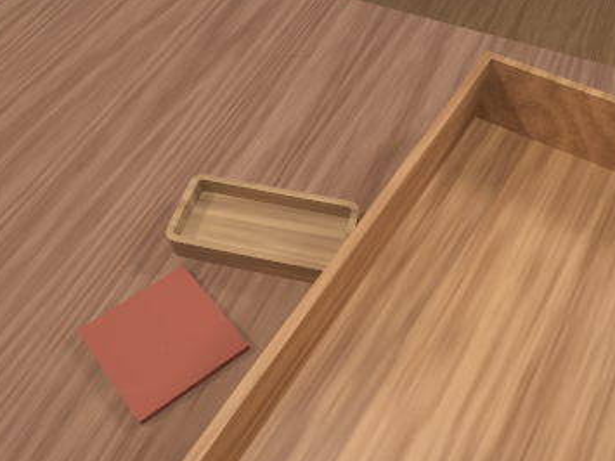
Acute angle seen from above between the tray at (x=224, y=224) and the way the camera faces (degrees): 72
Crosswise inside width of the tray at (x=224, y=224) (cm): 3.2
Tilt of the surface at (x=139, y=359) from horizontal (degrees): 0
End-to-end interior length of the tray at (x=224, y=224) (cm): 7.1
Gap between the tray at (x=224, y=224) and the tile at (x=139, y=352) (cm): 0.6
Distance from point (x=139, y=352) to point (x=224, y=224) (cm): 6.8
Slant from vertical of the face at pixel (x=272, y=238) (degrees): 90
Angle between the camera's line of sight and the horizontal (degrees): 52
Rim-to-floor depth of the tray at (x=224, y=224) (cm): 0.8
